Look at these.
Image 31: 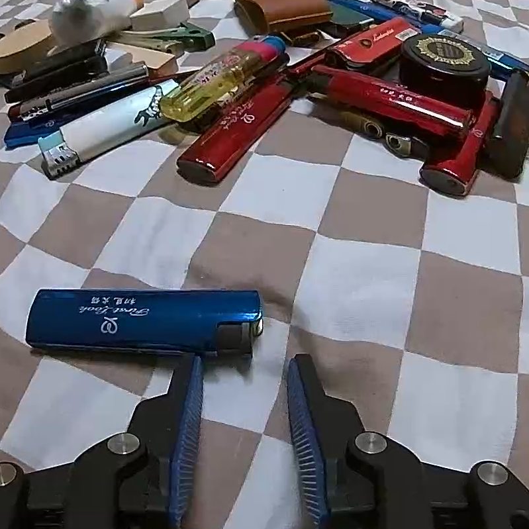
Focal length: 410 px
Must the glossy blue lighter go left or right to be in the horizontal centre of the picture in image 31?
right
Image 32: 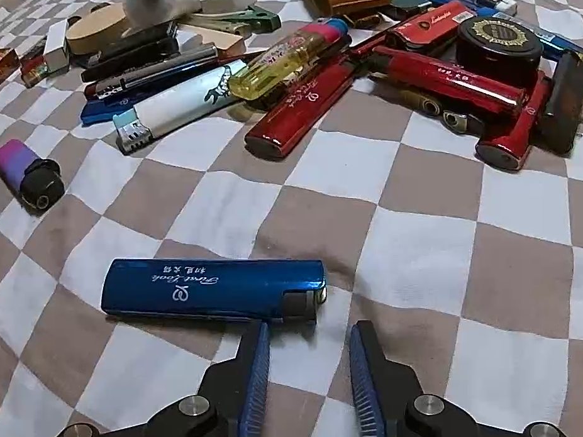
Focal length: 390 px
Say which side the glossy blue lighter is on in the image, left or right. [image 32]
left
